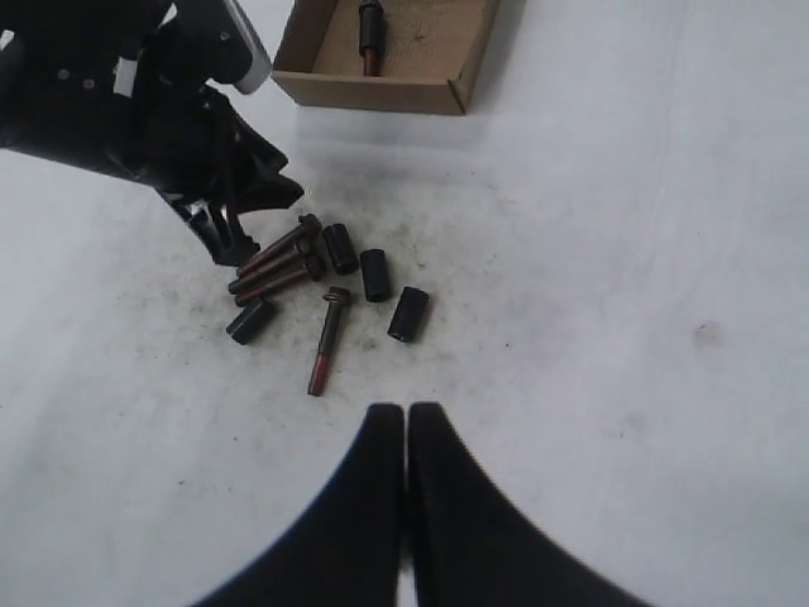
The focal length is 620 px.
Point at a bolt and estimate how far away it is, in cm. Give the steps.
Position in the image: (338, 297)
Opposite edges: (309, 393), (340, 289)
Size in pixels = sqrt((340 - 309)^2 + (393 - 289)^2) = 109 px
True size ≈ 7.3 cm
Distance = focal length * true size / size in pixels = 620 * 7.3 / 109 = 41.5 cm
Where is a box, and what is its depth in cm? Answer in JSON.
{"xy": [436, 43], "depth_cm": 48.8}
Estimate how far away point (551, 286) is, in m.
0.390
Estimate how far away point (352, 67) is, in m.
0.510
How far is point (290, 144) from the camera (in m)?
0.506
